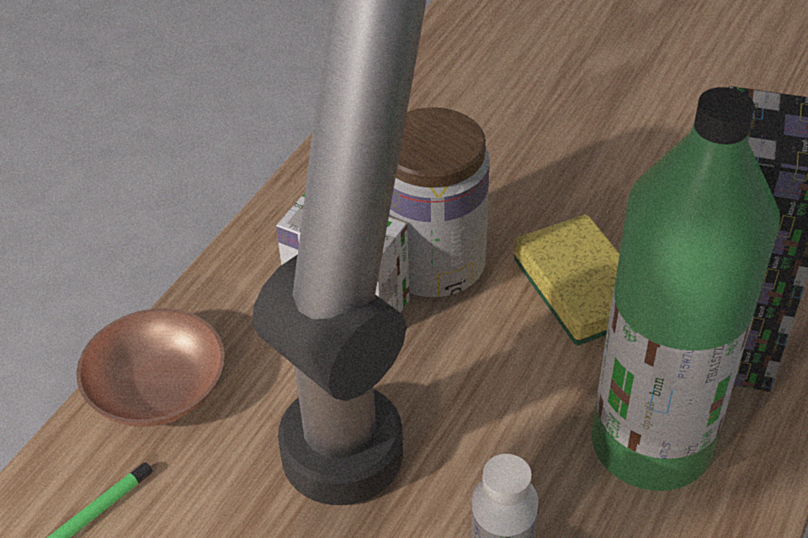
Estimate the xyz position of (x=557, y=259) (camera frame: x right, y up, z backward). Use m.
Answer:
(0.124, 0.008, -0.960)

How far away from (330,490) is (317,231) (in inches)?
8.50

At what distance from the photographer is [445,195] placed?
0.88 metres

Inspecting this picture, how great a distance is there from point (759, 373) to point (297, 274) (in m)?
0.37

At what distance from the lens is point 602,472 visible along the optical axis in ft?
2.79

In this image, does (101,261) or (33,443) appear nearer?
(33,443)

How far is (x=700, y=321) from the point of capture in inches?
27.79

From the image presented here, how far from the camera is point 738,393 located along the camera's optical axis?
0.90m

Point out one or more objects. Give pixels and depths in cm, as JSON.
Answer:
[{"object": "bowl", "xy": [151, 366], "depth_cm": 92.1}, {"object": "jar", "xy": [443, 200], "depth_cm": 88.5}]

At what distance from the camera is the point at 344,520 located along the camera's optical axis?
2.713 ft

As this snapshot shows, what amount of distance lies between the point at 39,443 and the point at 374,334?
0.30 m

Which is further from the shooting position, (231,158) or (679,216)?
(231,158)

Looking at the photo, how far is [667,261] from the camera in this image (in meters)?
0.68

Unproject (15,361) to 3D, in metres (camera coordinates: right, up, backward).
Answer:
(-0.675, -0.162, -2.065)

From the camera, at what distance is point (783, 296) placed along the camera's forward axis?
2.695 feet

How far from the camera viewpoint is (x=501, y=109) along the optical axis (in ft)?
3.72

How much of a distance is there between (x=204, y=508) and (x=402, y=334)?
0.669 feet

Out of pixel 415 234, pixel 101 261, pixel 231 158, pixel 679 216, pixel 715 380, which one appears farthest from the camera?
pixel 231 158
